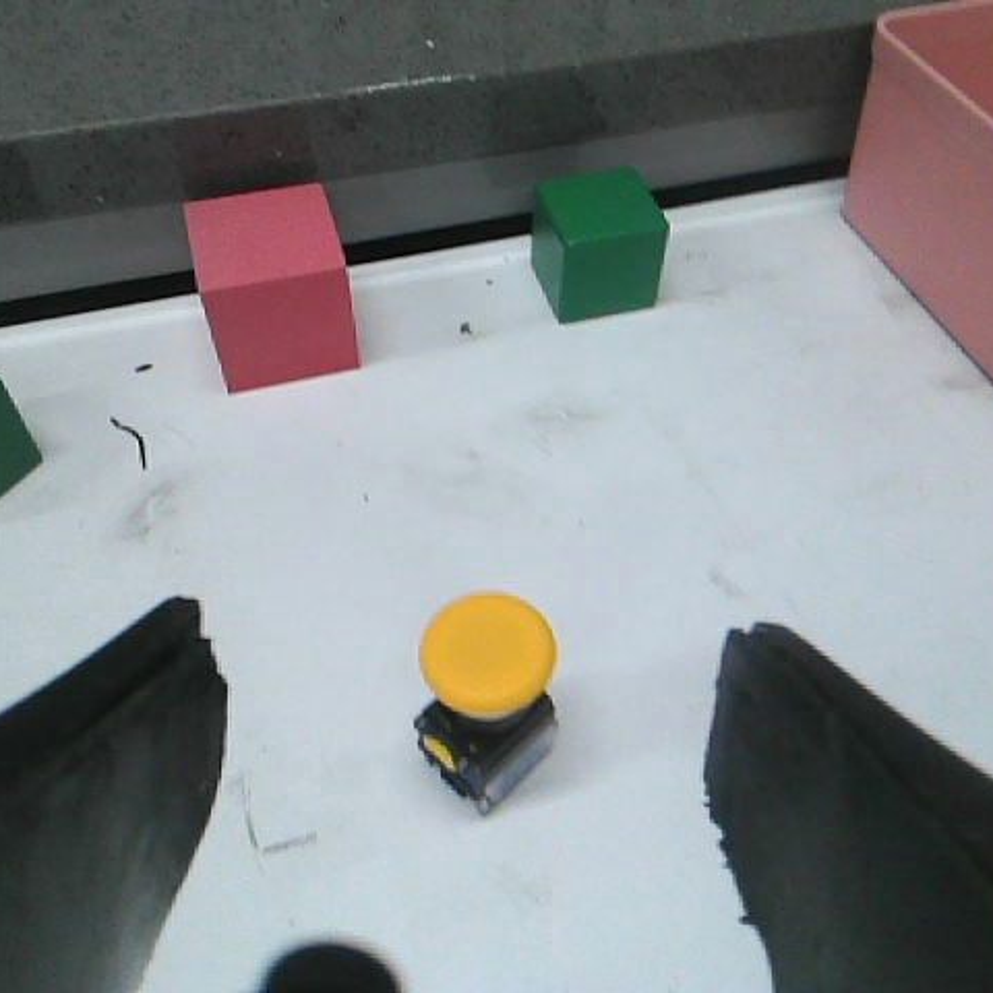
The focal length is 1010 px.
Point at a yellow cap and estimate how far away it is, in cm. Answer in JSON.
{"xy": [489, 646], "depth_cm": 28.0}
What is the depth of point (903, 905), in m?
0.079
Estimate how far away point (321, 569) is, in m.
0.386
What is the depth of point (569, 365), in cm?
45.7
